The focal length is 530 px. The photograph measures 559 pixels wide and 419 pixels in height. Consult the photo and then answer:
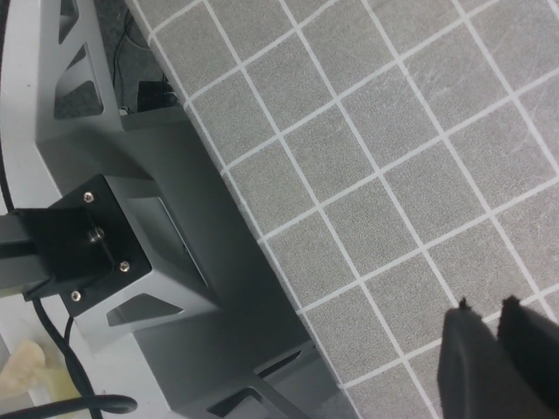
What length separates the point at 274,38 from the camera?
1.043 ft

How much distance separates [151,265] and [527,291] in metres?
0.23

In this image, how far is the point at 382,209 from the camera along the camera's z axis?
0.30 metres

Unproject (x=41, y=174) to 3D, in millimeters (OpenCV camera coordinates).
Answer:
(-217, -32, 491)

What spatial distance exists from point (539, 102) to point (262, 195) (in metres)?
0.16

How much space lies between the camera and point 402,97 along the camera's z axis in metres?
0.30

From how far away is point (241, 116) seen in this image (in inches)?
12.75

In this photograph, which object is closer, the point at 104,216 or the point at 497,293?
the point at 497,293

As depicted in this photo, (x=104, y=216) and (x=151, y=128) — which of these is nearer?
(x=104, y=216)

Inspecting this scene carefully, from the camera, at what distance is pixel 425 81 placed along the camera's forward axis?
0.971ft

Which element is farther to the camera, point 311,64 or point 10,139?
point 10,139

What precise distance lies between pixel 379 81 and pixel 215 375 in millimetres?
350

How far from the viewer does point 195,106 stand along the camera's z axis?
1.087 ft

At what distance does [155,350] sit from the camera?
0.49 metres

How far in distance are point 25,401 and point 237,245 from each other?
10.94 inches

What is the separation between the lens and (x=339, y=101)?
0.31m

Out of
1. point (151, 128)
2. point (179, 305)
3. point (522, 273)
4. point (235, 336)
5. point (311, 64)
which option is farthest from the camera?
point (151, 128)

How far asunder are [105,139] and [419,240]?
0.39m

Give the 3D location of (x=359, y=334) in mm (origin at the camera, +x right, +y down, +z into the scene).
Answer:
(46, 72, 306)

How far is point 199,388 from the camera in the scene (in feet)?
1.67

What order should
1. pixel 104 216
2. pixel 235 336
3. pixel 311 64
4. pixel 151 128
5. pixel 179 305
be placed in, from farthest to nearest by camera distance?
pixel 151 128
pixel 235 336
pixel 179 305
pixel 104 216
pixel 311 64

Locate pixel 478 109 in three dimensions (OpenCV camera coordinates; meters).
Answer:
(0.106, -0.053, 0.289)

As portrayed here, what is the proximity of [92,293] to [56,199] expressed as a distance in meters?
0.16
